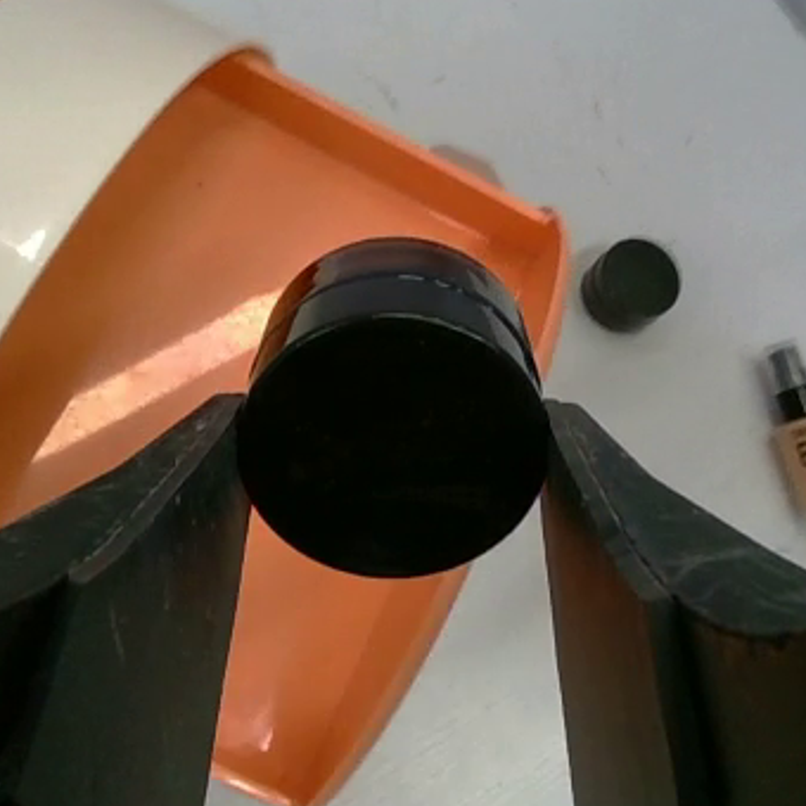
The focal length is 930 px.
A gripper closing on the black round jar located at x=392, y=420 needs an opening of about 43 mm.
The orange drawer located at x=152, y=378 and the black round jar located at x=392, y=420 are 172 mm apart.
